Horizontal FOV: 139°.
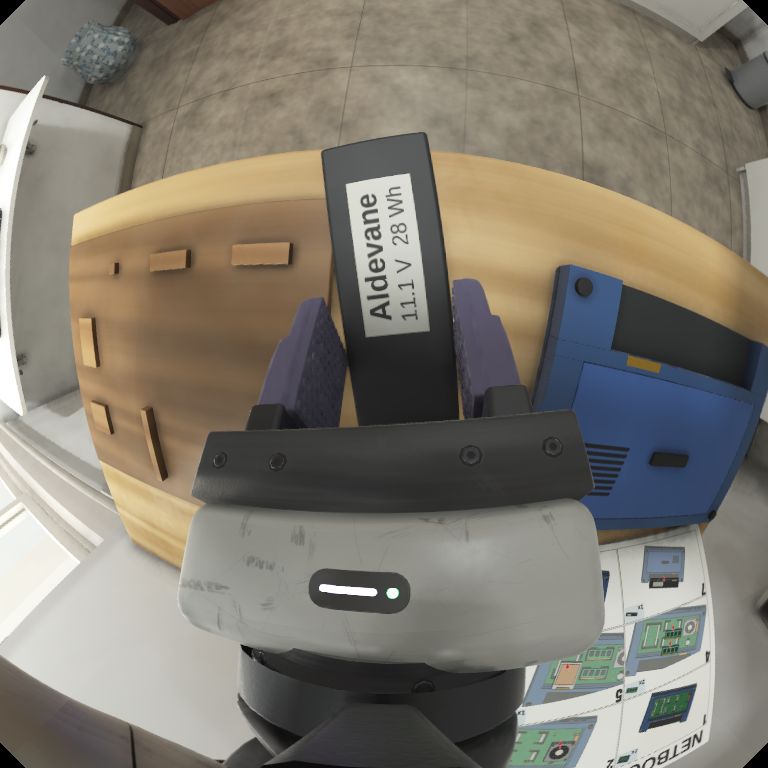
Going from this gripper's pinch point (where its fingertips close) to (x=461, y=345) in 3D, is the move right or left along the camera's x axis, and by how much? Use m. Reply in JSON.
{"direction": "right", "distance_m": 0.020}

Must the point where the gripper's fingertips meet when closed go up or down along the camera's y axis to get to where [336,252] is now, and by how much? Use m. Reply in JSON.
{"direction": "up", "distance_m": 0.032}

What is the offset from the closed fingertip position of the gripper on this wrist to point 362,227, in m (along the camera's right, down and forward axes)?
(-0.013, -0.042, -0.005)

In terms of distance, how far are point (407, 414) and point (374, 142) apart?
0.126 metres

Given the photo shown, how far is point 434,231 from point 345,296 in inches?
1.87

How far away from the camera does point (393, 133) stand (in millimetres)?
819

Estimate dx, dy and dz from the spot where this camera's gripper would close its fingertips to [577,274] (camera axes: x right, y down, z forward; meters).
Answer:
(0.119, -0.044, 0.038)

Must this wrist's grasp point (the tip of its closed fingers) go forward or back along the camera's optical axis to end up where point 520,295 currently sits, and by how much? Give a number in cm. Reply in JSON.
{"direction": "forward", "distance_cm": 7.4}

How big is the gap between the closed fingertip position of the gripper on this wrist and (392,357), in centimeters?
1.7

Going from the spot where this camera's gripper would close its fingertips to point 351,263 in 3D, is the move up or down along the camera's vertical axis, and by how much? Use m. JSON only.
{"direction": "up", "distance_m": 0.027}

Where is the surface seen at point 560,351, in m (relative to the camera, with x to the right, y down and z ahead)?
(0.115, -0.021, 0.184)

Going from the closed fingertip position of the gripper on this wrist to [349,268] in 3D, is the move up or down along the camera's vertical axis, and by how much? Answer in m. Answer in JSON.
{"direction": "up", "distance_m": 0.025}

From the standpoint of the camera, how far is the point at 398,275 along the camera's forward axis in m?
0.128

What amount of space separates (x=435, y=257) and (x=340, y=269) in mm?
41

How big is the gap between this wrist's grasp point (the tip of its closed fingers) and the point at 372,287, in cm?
1.9

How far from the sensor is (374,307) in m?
0.134

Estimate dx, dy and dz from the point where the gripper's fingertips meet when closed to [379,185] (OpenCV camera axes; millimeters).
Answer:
(-6, -60, -12)

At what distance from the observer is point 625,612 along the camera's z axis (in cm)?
19.3

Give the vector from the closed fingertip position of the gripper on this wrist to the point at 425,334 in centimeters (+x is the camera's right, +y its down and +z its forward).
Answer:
(1.4, 0.4, 0.5)

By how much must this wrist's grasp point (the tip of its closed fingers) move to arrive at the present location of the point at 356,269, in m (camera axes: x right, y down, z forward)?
(-0.016, -0.024, 0.001)
